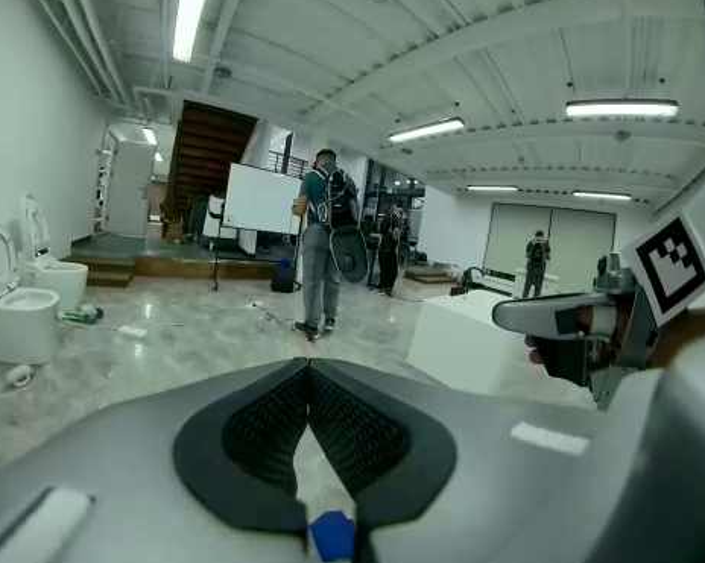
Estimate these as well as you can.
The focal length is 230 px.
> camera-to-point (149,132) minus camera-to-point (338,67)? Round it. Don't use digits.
Ninety centimetres
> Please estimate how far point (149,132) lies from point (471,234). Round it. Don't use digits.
Eight hundred forty-eight centimetres
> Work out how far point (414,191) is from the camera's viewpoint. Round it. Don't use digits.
Six hundred twenty-four centimetres
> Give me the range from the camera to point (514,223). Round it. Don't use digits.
Five hundred seventy-eight centimetres
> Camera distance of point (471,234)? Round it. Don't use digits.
Six hundred forty-five centimetres
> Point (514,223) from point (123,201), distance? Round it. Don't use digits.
Nine hundred forty-eight centimetres
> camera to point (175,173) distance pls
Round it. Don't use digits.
Three hundred thirty-three centimetres
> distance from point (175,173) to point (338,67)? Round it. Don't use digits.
Three hundred seventy-one centimetres
